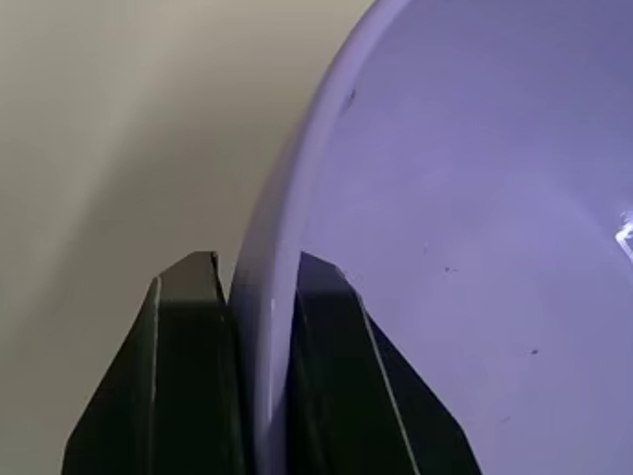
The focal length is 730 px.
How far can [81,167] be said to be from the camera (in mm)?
149

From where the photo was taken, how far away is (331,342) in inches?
2.75

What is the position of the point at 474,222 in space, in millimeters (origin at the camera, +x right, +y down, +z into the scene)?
(28, -3, 138)

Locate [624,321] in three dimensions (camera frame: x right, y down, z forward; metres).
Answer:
(0.060, 0.016, 0.153)

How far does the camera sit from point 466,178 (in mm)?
136

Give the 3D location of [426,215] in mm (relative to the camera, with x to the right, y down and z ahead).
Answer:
(19, -4, 132)

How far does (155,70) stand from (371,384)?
11.4 centimetres

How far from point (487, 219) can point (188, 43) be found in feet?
0.26

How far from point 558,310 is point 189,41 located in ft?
0.32

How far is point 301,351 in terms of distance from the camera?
0.227 feet

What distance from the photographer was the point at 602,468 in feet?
0.48

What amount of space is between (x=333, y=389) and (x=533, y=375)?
0.09m

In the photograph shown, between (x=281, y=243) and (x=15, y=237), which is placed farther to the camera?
(x=15, y=237)

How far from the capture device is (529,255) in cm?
14.3

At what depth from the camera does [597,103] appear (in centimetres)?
14.1

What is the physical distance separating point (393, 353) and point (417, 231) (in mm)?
61

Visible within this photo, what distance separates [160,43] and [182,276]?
4.07 inches

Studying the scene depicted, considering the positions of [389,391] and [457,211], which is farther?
[457,211]

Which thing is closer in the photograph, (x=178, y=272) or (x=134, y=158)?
(x=178, y=272)

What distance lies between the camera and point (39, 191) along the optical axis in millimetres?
145

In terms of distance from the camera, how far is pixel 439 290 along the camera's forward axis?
134mm
